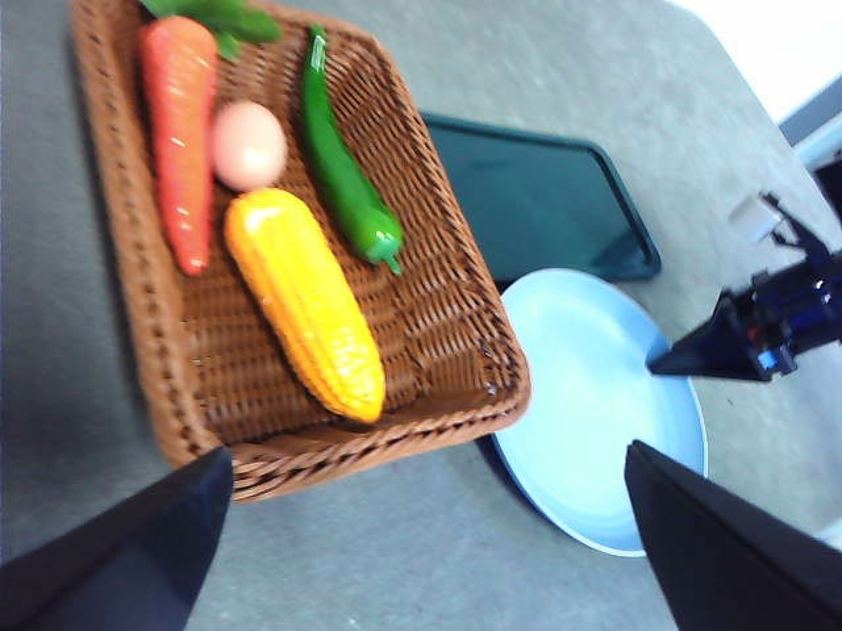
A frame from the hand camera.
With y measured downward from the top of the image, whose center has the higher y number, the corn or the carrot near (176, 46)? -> The corn
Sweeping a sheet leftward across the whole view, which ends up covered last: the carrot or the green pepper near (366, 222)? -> The carrot
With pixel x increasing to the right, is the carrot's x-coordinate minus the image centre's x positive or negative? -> Negative
